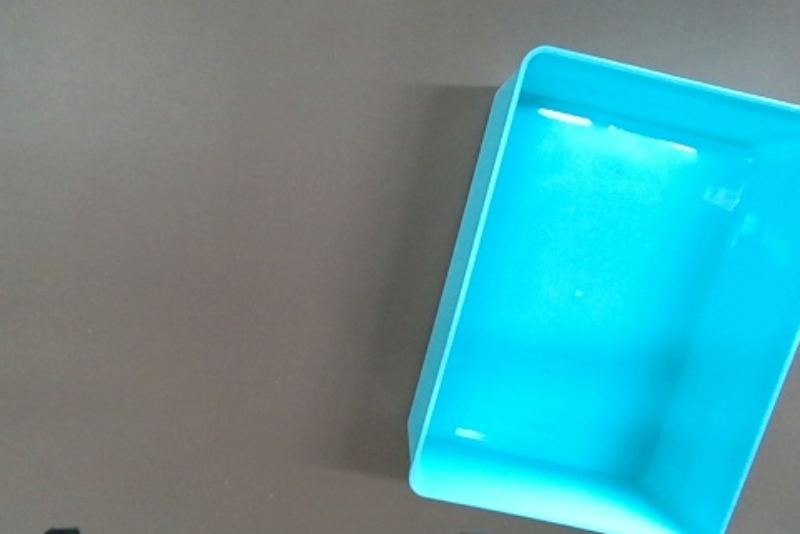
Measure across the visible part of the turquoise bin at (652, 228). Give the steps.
Actual size ~ 32.2 cm
Opposite edges: (572, 525), (690, 81)
Size in the image = sqrt((690 - 572)**2 + (525 - 81)**2) = 459 px
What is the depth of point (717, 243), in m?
0.54
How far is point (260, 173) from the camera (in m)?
0.53
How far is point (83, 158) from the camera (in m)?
0.53
